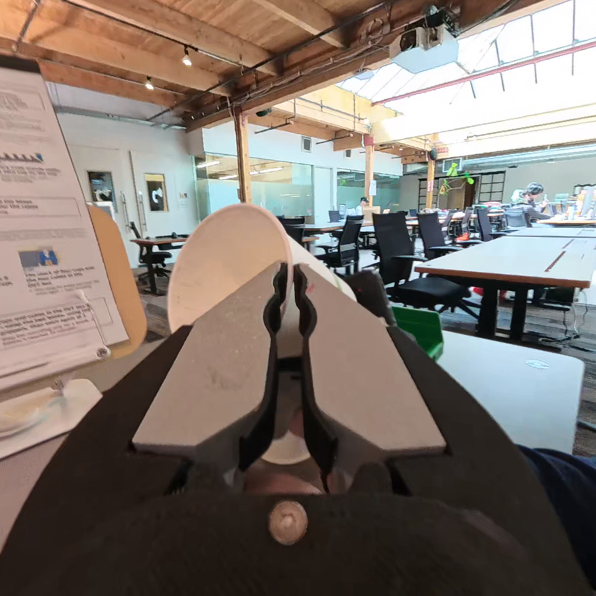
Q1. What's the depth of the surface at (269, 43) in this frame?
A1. 4.7m.

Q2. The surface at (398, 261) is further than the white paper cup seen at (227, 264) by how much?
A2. by 2.3m

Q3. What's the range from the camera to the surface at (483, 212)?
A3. The camera is 4.2m from the surface at (483, 212).

